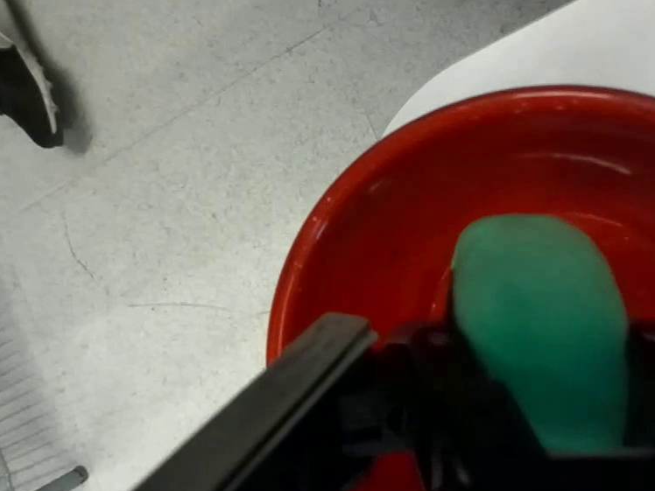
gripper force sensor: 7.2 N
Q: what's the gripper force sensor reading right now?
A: 7.2 N
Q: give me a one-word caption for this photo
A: bowl
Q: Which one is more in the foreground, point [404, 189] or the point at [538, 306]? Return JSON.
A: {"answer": "point at [538, 306]"}
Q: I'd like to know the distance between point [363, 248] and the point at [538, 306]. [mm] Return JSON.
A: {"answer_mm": 78}
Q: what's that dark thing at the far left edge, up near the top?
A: it looks like part of a black shoe with a pale sole.
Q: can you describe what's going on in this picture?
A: the camera is looking down past a dark gripper at a red bowl with a soft-looking green object over it. the bowl seems to sit on a white surface with a rounded corner, and a pale speckled floor fills the left side.
